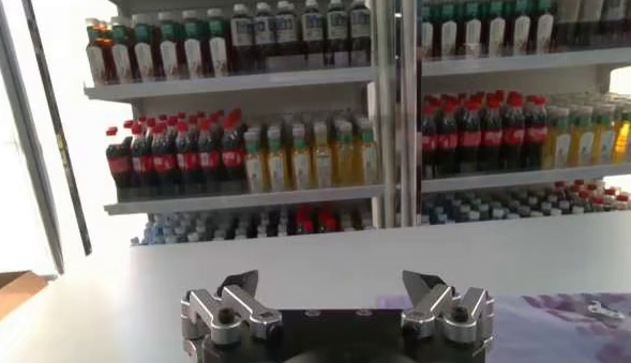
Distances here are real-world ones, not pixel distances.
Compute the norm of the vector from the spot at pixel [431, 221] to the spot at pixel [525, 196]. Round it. roughly 41 cm
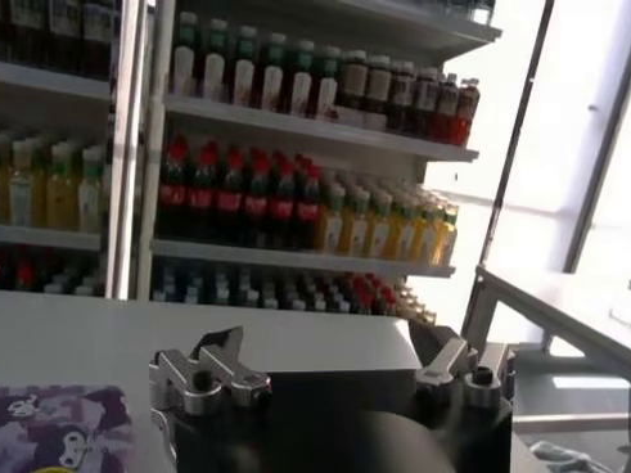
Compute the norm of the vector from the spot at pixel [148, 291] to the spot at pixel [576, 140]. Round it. roughly 212 cm
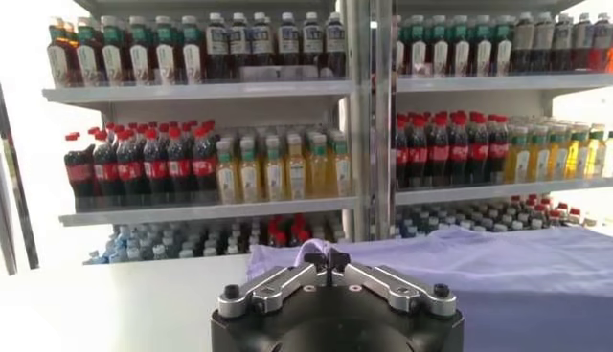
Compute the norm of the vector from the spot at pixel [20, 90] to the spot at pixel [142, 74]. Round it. roughly 101 cm
